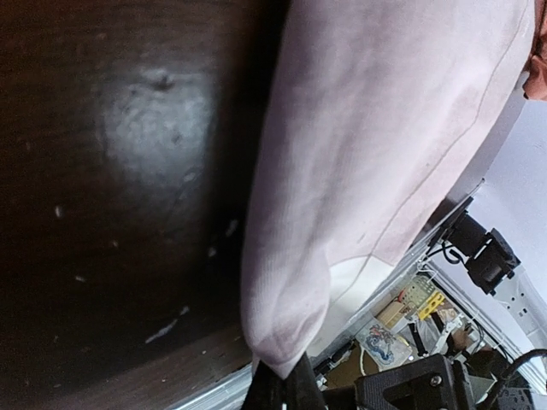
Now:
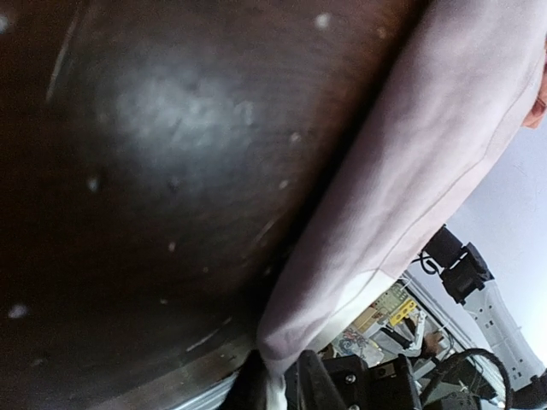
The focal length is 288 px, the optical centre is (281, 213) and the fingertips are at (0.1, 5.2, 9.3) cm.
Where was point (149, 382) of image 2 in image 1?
[114, 378]
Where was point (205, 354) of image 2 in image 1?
[177, 349]
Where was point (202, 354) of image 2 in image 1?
[174, 349]
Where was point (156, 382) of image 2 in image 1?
[124, 378]
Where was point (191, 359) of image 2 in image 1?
[158, 353]
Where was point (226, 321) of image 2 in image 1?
[182, 311]
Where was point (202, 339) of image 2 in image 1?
[160, 330]
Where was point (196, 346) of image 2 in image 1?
[156, 338]
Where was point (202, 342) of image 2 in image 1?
[163, 334]
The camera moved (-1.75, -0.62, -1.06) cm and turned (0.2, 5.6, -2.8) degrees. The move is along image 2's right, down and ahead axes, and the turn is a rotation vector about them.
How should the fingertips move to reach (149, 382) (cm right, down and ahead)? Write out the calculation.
Match in image 1: (114, 378)
Lens distortion: too large to triangulate
Estimated depth ≈ 7.4 cm
Right of the camera ≈ -4.2 cm
Down from the camera ≈ 5.3 cm
Offset = (right, down, depth) − fingertips = (-4.2, 5.3, 7.4) − (0.1, 5.2, 9.3) = (-4.3, 0.1, -1.9) cm
Between the fingers? maybe
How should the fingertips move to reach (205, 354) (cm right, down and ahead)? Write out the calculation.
Match in image 1: (177, 349)
Lens distortion: too large to triangulate
Estimated depth ≈ 8.9 cm
Right of the camera ≈ -2.6 cm
Down from the camera ≈ 4.9 cm
Offset = (right, down, depth) − fingertips = (-2.6, 4.9, 8.9) − (0.1, 5.2, 9.3) = (-2.7, -0.3, -0.4) cm
Between the fingers? maybe
